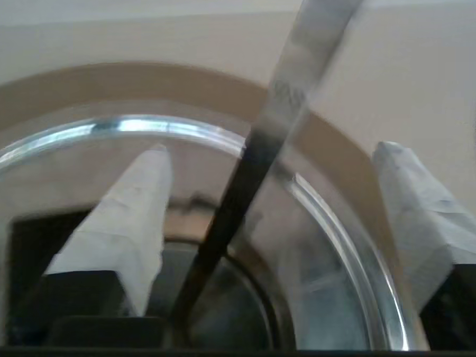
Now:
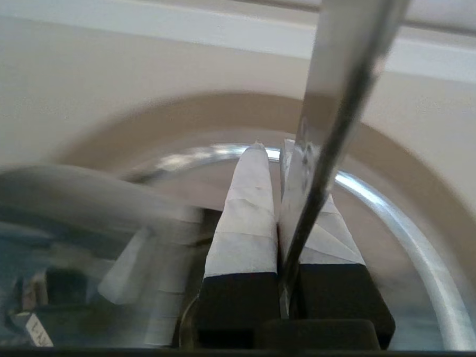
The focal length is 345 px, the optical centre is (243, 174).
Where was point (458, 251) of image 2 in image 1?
[348, 186]
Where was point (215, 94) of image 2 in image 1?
[41, 81]
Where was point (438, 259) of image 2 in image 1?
[329, 200]
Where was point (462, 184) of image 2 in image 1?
[338, 117]
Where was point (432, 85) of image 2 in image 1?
[287, 24]
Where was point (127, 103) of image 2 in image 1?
out of view
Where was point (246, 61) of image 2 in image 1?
[74, 37]
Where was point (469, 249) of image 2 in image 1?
[358, 181]
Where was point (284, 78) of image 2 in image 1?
[124, 47]
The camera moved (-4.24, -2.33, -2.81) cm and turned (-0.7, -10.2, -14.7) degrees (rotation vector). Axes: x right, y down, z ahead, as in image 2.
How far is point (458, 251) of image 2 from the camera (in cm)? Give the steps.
Match in image 1: (348, 186)
Lens distortion: small
Without the rotation = (348, 186) rotated by (0.7, 10.2, 14.7) degrees = (412, 219)
Parallax in x = 412 - 458 = -46 px
Pixels from centre = 412 - 243 = 169 px
Depth = (focal length * move right - pixels from centre * move ahead) / parallax = (345 * (-4.24) - 169 * (-2.81)) / (-46) = (-1462.8 - (-474.89)) / (-46) = -987.91 / (-46) = 21.5 cm
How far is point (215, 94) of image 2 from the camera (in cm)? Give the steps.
Match in image 1: (41, 81)
Lens distortion: small
Without the rotation = (41, 81) rotated by (0.7, 10.2, 14.7) degrees = (143, 46)
Parallax in x = 143 - 215 = -72 px
Pixels from centre = 143 - 243 = -100 px
Depth = (focal length * move right - pixels from centre * move ahead) / parallax = (345 * (-4.24) - (-100) * (-2.81)) / (-72) = (-1462.8 - 281) / (-72) = -1743.8 / (-72) = 24.2 cm
